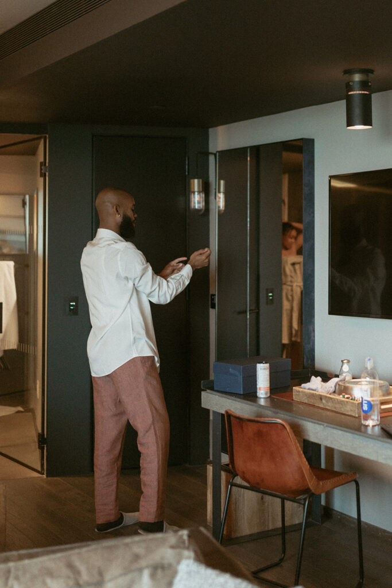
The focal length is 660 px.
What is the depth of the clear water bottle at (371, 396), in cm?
271.1
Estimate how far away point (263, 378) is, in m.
3.04
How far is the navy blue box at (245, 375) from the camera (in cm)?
313.7
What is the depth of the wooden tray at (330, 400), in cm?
280.7
